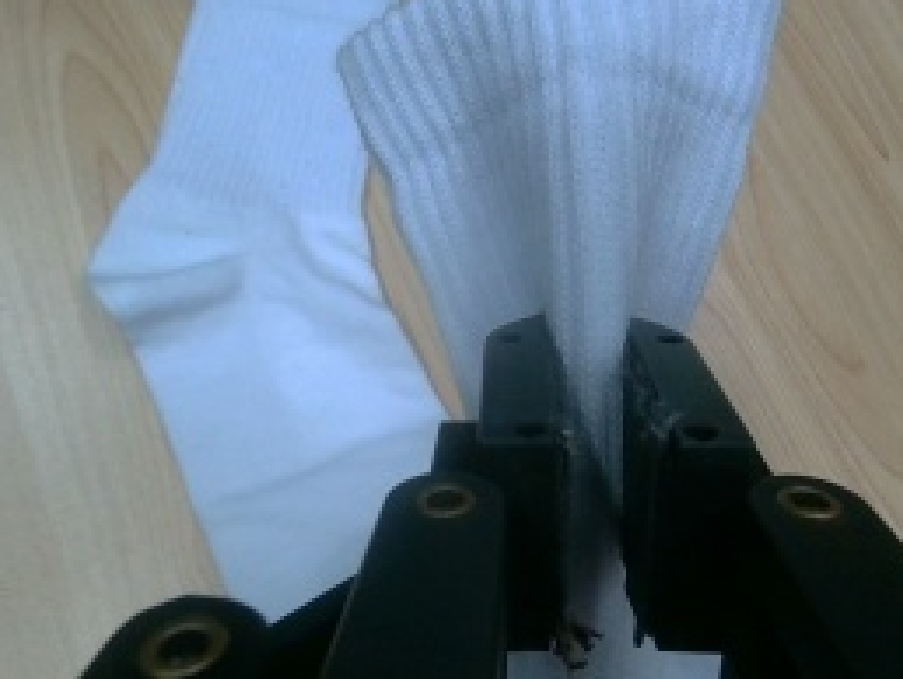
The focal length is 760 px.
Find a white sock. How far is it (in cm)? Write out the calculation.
Position in the image: (232, 271)
Endpoints: (106, 303), (373, 271)
Span in the image = sqrt((373 - 106)**2 + (303 - 271)**2) = 269 px
Physical span ~ 8.3 cm
Depth = focal length * physical span / span in the image = 760 * 8.3 / 269 = 23.4 cm
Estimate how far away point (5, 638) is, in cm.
21.2
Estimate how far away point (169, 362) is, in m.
0.238
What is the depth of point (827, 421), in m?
0.276
